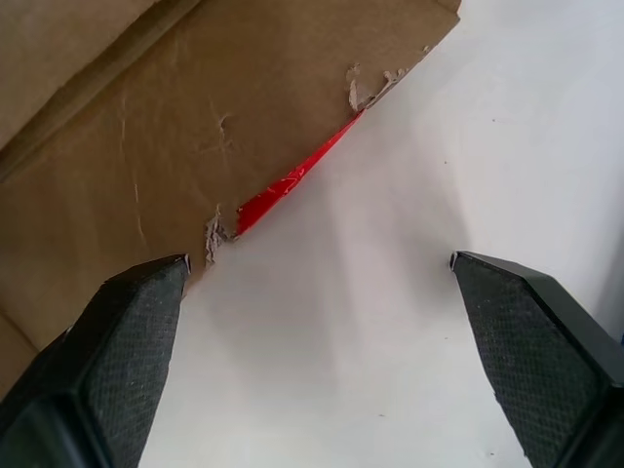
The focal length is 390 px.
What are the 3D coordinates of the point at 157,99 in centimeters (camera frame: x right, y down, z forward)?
(-4.1, -3.7, 10.7)

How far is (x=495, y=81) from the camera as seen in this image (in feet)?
0.392

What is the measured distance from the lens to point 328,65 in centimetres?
10.0

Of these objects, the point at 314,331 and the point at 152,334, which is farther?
the point at 314,331

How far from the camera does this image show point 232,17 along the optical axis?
0.348ft

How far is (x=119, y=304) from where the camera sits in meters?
0.069

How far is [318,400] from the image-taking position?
125 mm

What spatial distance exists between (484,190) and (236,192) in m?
0.076

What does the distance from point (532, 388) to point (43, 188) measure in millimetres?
130

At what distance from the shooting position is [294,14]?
0.104m

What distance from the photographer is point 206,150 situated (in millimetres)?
106

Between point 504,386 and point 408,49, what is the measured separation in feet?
0.273

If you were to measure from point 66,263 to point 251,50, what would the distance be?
79mm

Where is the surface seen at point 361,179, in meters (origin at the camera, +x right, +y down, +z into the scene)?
(0.018, -0.017, 0.121)

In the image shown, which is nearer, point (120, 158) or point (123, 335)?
point (123, 335)

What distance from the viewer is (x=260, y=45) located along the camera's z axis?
0.103 m

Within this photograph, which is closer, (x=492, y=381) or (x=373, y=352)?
(x=492, y=381)

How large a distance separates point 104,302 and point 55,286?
0.051 m

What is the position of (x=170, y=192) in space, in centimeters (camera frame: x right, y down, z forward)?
(-3.8, -1.1, 10.7)

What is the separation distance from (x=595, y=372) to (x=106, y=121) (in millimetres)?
124

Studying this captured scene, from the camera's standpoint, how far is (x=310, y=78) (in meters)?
0.101
